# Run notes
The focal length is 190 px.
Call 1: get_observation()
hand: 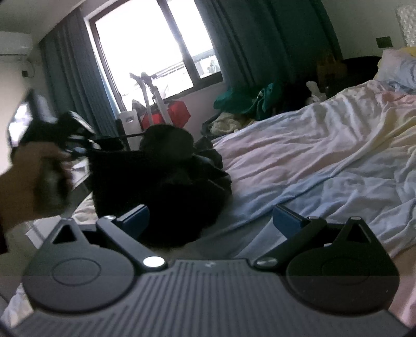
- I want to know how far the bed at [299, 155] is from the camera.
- ~40.2 cm
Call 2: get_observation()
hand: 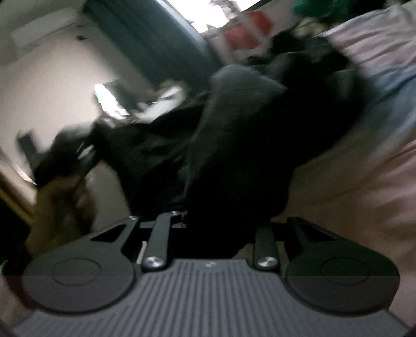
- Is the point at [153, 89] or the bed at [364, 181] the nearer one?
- The bed at [364, 181]
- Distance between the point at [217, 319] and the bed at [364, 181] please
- ~21.3 cm
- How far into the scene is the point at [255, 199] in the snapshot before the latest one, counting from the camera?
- ~33.4 cm
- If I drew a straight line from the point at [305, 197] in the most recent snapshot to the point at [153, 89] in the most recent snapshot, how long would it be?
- ~235.6 cm
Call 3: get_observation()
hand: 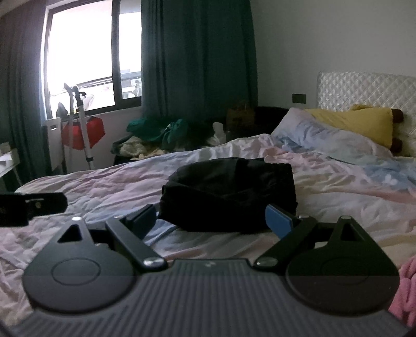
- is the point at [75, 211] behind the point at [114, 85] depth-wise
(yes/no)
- No
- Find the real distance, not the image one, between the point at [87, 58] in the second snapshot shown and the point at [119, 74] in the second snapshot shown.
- ~45.6 cm
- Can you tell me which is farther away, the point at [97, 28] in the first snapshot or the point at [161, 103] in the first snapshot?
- The point at [97, 28] in the first snapshot
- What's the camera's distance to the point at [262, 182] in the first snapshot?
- ~37.4 cm
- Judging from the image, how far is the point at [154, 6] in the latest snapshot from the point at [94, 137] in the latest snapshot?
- ~141.9 cm
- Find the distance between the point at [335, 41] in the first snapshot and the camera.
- ~132.3 cm
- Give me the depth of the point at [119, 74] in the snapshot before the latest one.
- ~189.7 cm
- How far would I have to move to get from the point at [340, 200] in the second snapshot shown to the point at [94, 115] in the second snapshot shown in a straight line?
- ~200.0 cm
